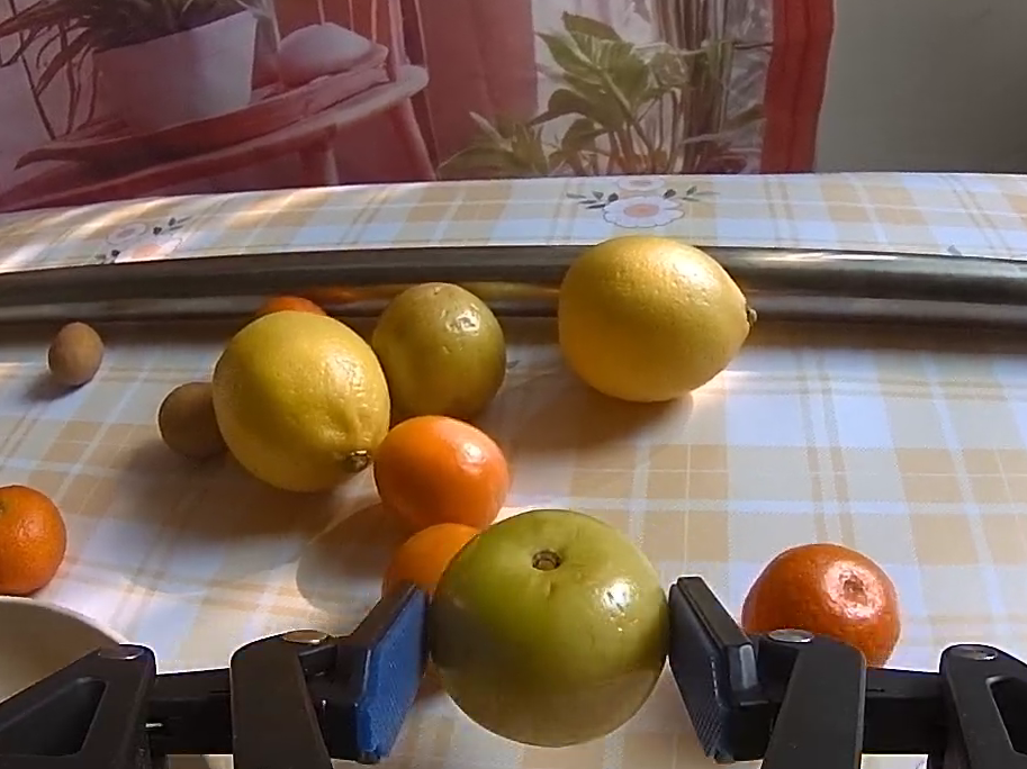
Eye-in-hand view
Would turning the camera to the right make the yellow-green round fruit at column 296, row 385 drift toward the edge of the frame?
=> yes
In standard pixel coordinates, does the greenish-yellow round fruit at column 546, row 613 have a larger x-coordinate than the yellow-green round fruit at column 296, row 385?
=> yes
